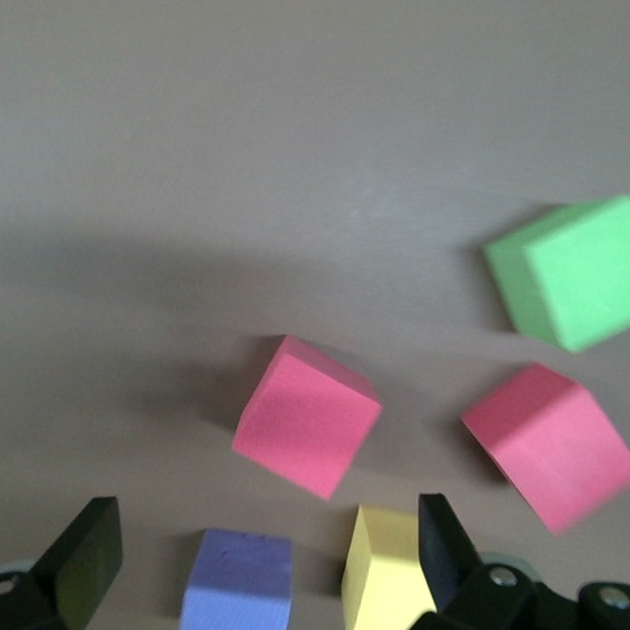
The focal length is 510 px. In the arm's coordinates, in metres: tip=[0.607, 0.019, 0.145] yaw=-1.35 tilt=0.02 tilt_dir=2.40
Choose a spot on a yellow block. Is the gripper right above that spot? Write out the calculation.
Yellow block: pixel (386, 596)
Going straight down, the gripper lands at: (284, 409)
Error right in the image ≈ 0.053 m
Error up in the image ≈ -0.106 m
Image right, in the arm's axes = (cos(yaw), sin(yaw)) = (cos(-1.35), sin(-1.35)) = (0.219, -0.976)
Image up, in the arm's axes = (-sin(yaw), cos(yaw)) = (0.976, 0.219)
Move = error right × image right + error up × image up = 0.053 × (0.219, -0.976) + (-0.106) × (0.976, 0.219) = (-0.092, -0.075) m
Target = tip + move = (0.607, 0.019) + (-0.092, -0.075) = (0.515, -0.056) m
Distance to move = √((-0.092)² + (-0.075)²) = 0.119 m
Lined up (within 0.02 m)? 0.119 ≥ 0.02, so no
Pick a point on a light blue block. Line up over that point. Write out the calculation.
Light blue block: pixel (240, 578)
Going straight down, the gripper lands at: (284, 409)
Error right in the image ≈ -0.028 m
Error up in the image ≈ -0.105 m
Image right, in the arm's axes = (cos(yaw), sin(yaw)) = (cos(-1.35), sin(-1.35)) = (0.219, -0.976)
Image up, in the arm's axes = (-sin(yaw), cos(yaw)) = (0.976, 0.219)
Move = error right × image right + error up × image up = -0.028 × (0.219, -0.976) + (-0.105) × (0.976, 0.219) = (-0.109, 0.004) m
Target = tip + move = (0.607, 0.019) + (-0.109, 0.004) = (0.498, 0.023) m
Distance to move = √((-0.109)² + 0.004²) = 0.109 m
Lined up to begin with (within 0.02 m)? 0.109 ≥ 0.02, so no
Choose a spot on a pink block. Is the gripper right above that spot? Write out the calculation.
Pink block: pixel (541, 425)
Going straight down, the gripper lands at: (284, 409)
Error right in the image ≈ 0.134 m
Error up in the image ≈ -0.012 m
Image right, in the arm's axes = (cos(yaw), sin(yaw)) = (cos(-1.35), sin(-1.35)) = (0.219, -0.976)
Image up, in the arm's axes = (-sin(yaw), cos(yaw)) = (0.976, 0.219)
Move = error right × image right + error up × image up = 0.134 × (0.219, -0.976) + (-0.012) × (0.976, 0.219) = (0.018, -0.133) m
Target = tip + move = (0.607, 0.019) + (0.018, -0.133) = (0.625, -0.114) m
Distance to move = √(0.018² + (-0.133)²) = 0.134 m
Lined up (within 0.02 m)? 0.134 ≥ 0.02, so no
